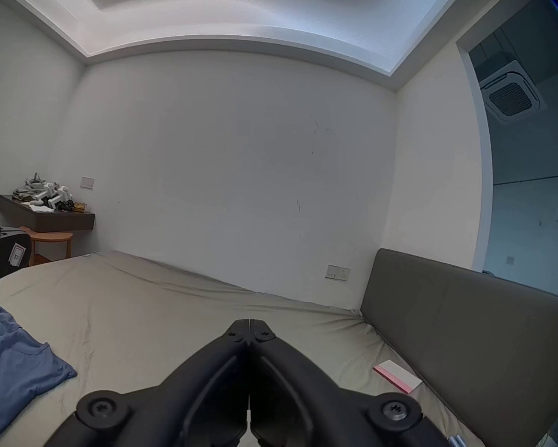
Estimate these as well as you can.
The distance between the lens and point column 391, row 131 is 150.6 centimetres.
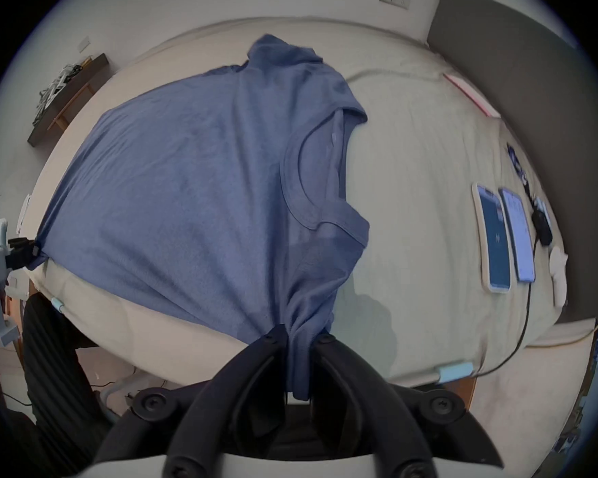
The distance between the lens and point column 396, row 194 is 18.9 centimetres.
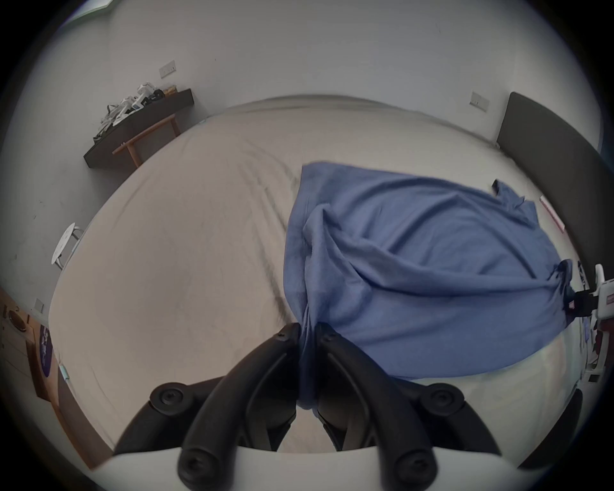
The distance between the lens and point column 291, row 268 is 18.4 centimetres.
